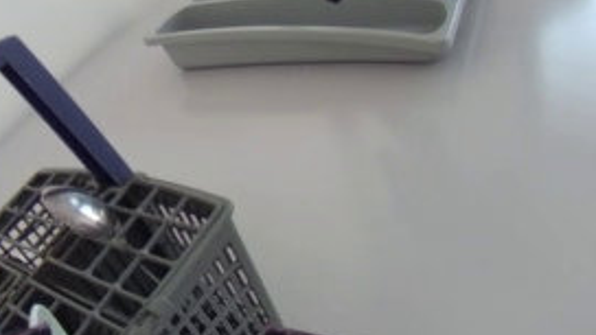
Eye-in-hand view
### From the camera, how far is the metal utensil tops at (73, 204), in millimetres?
186

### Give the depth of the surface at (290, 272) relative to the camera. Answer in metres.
0.309

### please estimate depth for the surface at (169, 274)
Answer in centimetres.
16.7

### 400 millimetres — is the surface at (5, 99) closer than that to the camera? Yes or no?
No

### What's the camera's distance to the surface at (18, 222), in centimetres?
23.0

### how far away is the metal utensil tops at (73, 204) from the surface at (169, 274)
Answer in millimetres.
55

